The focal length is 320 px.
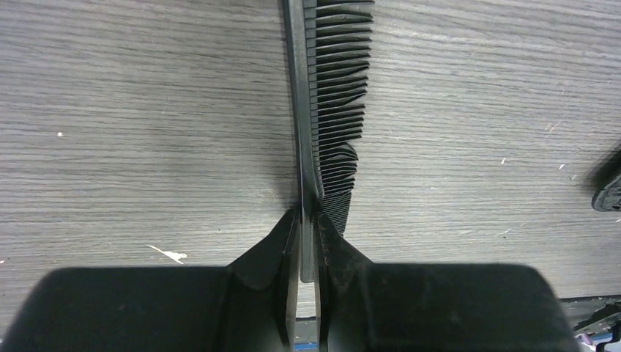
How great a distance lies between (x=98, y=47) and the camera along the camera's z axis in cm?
8.6

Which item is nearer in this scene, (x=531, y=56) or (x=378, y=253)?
(x=531, y=56)

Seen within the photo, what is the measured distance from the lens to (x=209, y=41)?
0.289ft

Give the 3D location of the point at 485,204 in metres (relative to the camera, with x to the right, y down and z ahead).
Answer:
(0.093, 0.015, 0.167)

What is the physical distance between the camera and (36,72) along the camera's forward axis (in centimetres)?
8.8

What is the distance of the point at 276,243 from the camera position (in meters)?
0.098

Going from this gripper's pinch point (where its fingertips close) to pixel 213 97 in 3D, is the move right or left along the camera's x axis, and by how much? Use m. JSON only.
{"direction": "left", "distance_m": 0.028}

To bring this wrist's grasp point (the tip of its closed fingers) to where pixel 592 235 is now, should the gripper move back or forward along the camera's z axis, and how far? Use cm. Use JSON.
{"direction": "forward", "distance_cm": 6.2}

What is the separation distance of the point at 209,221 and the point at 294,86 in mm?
80

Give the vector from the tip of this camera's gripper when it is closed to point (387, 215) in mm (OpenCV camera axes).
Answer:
(42, 2, 13)

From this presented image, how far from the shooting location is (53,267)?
15.8 cm

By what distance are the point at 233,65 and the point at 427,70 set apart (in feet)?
0.204

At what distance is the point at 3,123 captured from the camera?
9.8 cm

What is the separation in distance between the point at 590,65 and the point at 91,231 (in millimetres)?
211

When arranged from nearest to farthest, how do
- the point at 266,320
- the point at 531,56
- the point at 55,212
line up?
the point at 266,320 → the point at 531,56 → the point at 55,212

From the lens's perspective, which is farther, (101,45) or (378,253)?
(378,253)

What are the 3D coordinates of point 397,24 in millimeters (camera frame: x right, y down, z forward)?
(25, -44, 91)

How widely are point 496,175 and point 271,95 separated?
114 mm

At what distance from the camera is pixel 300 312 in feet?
0.798

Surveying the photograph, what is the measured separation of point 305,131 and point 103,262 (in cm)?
12.9

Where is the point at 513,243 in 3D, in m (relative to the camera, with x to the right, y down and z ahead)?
(0.133, 0.044, 0.205)

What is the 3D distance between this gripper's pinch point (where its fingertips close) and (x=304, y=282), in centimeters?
7.4

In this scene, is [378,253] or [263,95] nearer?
[263,95]

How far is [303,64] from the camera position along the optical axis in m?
0.095

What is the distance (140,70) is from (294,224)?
73 mm

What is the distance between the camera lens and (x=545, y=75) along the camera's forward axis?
0.111 m

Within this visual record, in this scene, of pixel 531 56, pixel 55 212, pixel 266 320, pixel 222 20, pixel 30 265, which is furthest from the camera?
pixel 30 265
